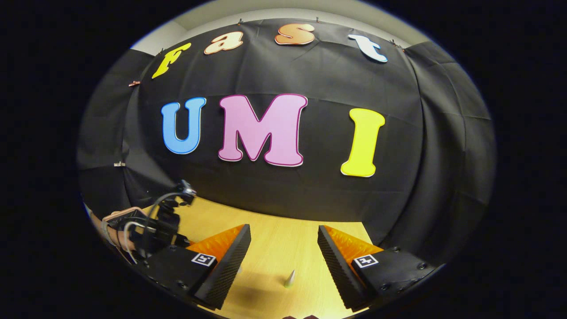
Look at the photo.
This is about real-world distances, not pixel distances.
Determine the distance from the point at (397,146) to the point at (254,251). 74.0 centimetres.
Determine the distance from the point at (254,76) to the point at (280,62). 13.3 centimetres.
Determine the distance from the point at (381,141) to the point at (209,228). 83.7 centimetres.
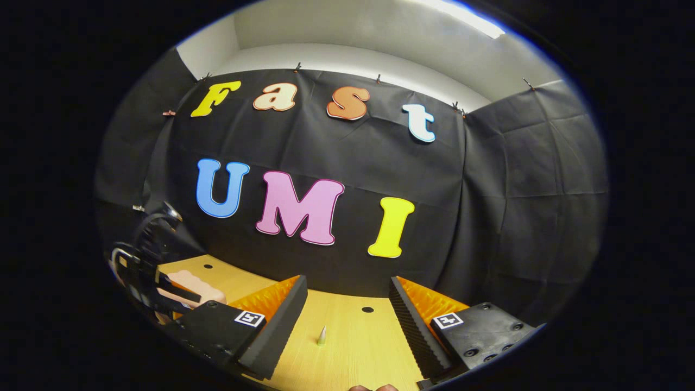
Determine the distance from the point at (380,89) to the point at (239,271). 137.3 centimetres.
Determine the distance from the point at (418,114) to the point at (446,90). 107.8 centimetres.
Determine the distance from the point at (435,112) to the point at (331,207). 85.0 centimetres.
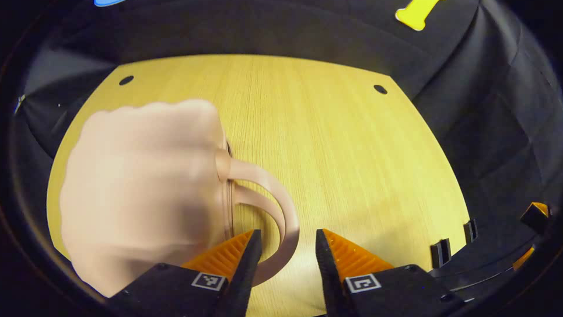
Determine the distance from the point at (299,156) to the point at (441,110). 86.1 centimetres.
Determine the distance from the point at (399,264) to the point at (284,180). 30.2 centimetres.
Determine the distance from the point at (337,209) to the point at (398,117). 40.5 centimetres.
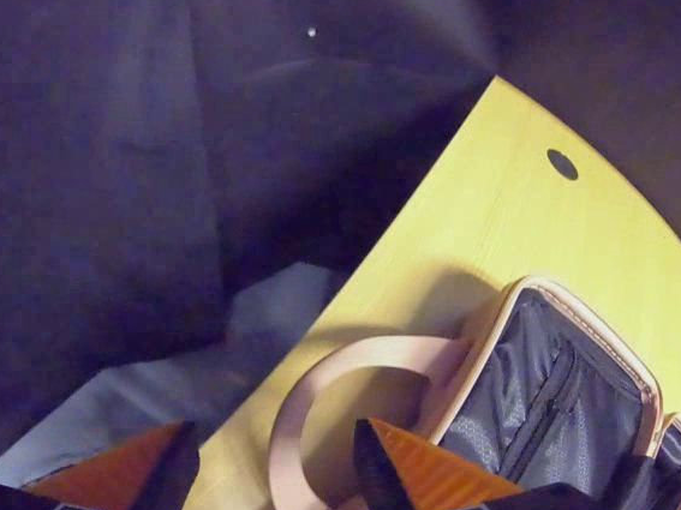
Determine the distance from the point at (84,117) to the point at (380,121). 39.8 centimetres.
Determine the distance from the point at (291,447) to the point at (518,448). 14.1 centimetres.
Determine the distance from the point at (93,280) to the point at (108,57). 29.2 centimetres.
